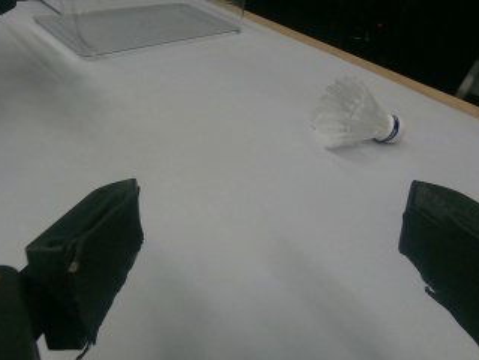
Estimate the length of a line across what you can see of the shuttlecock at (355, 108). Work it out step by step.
Real size: about 5.5 cm
Endpoints: (353, 78), (359, 142)
Size in the image = sqrt((359 - 353)^2 + (142 - 78)^2) = 64 px
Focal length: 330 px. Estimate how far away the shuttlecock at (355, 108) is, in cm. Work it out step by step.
Depth = focal length * real size / size in the image = 330 * 5.5 / 64 = 28.4 cm
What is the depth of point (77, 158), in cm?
23.8
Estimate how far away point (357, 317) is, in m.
0.172
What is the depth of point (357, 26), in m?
1.862
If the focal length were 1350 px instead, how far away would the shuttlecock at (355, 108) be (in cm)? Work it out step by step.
Depth = focal length * real size / size in the image = 1350 * 5.5 / 64 = 116.0 cm
